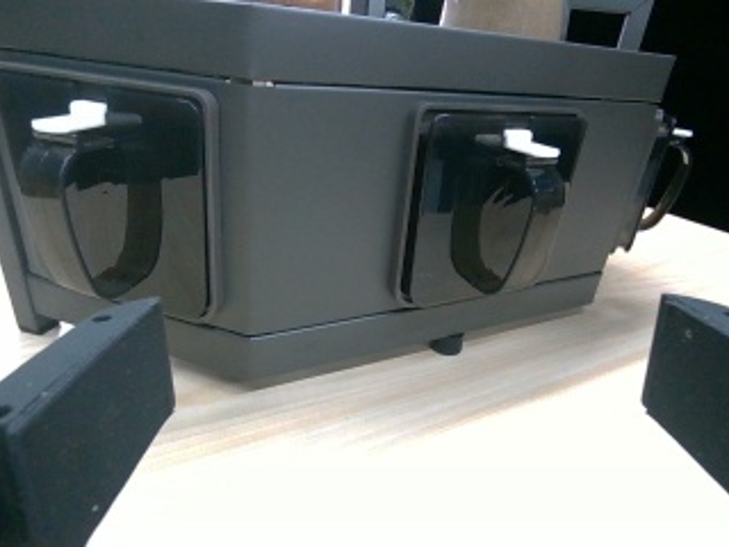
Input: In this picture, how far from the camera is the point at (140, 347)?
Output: Estimated at 3.2 inches.
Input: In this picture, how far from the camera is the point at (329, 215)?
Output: Estimated at 7.8 inches.
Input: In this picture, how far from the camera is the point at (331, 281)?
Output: Estimated at 8.4 inches.
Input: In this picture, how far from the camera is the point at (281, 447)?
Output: Estimated at 7.5 inches.
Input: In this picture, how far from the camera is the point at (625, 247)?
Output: Estimated at 12.2 inches.
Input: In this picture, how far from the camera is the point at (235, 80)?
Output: Estimated at 6.5 inches.
